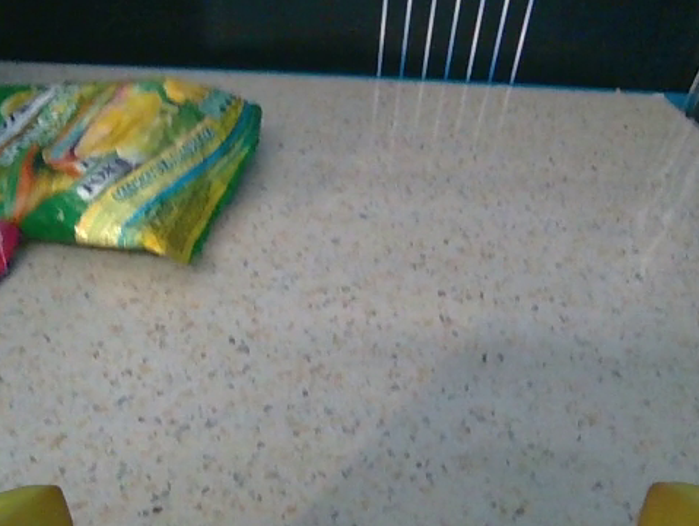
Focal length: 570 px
**how far away is the surface at (352, 209) from the green bag near (95, 159)**
12.5 cm.

**Depth check: which is nearer the camera, the surface at (402, 380) or the green bag near (95, 159)?**
The surface at (402, 380).

**What's the camera's distance to the surface at (523, 73)?**
48.1 cm.

**Camera-to-surface at (118, 475) range?**
17.5 cm.

**distance from camera to the surface at (400, 436)?**
19.4 cm.

**Could you work out the distance between the surface at (118, 475) and the surface at (121, 31)?**
38.4 cm.

**The surface at (121, 31) vs the surface at (599, 474): how much deeper into the scene is the first?**
26.5 cm.

**In this photo, does the surface at (352, 209) lie less than 39 cm from the point the shot was taken from? Yes or no?**
Yes.

